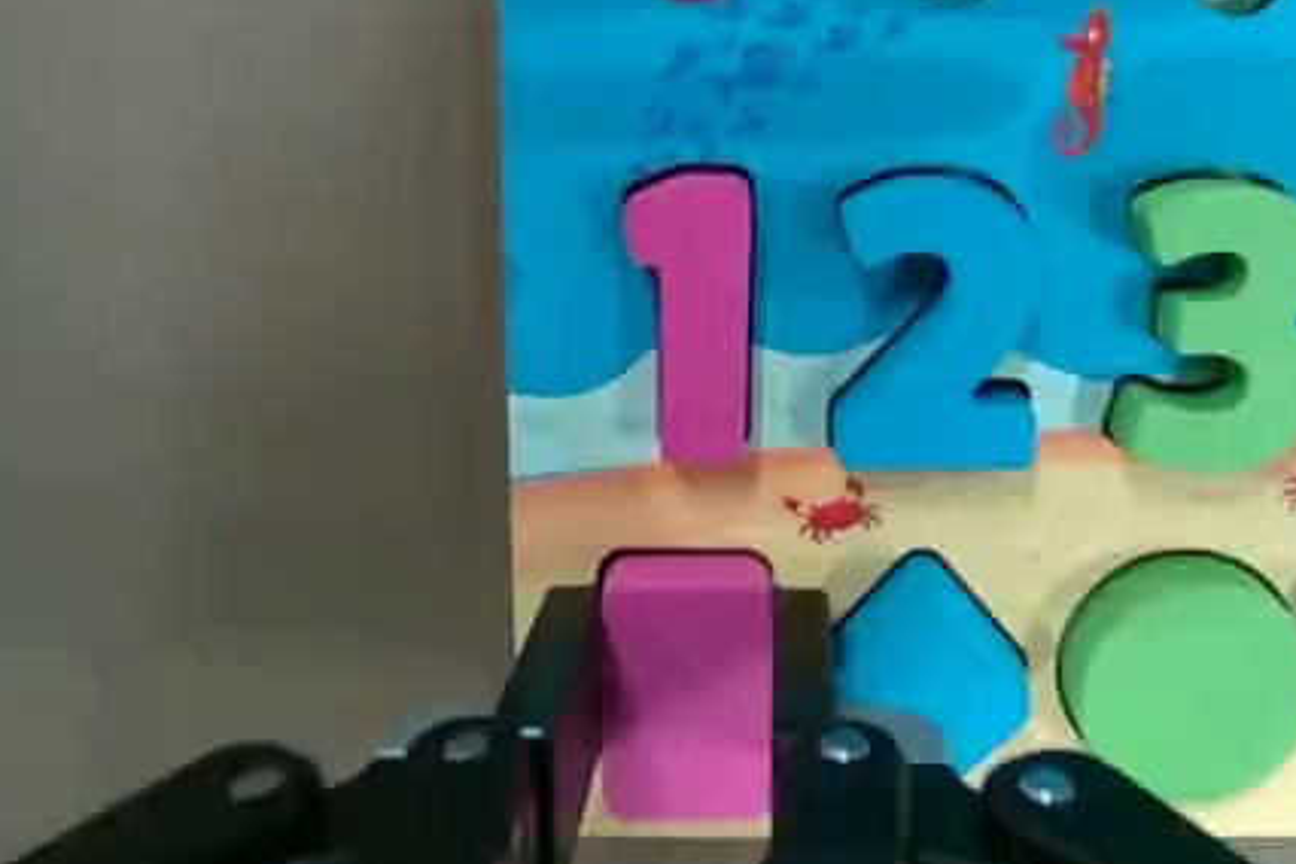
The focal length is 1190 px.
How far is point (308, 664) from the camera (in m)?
0.166
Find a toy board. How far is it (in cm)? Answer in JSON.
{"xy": [1108, 1], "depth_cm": 14.8}
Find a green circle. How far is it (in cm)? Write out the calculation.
Position in the image: (1191, 679)
Endpoints: (1099, 585), (1280, 766)
Apparent span = sqrt((1280 - 1099)**2 + (766 - 585)**2) = 256 px
True span ~ 3.6 cm
Distance from the camera = focal length * true span / apparent span = 1190 * 3.6 / 256 = 16.7 cm
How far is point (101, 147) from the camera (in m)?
0.153
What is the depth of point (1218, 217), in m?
0.147
